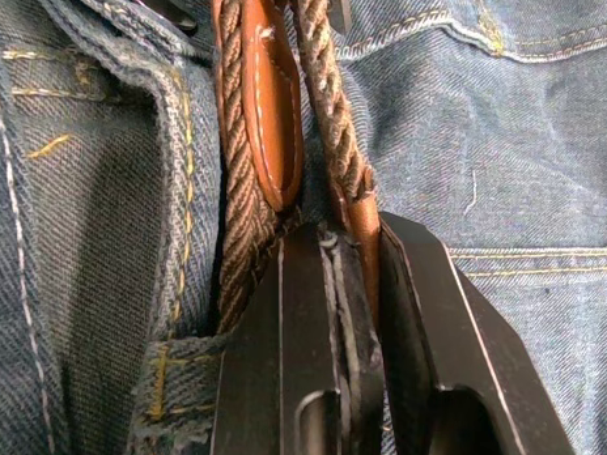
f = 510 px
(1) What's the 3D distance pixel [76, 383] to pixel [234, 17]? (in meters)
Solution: About 0.069 meters apart.
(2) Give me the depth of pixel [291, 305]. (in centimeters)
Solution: The depth is 7.0 centimeters.
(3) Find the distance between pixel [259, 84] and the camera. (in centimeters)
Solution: It's 9.1 centimeters away.
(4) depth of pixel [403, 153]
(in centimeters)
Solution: Its depth is about 14.2 centimeters.
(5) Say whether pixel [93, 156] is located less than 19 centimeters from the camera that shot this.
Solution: Yes.
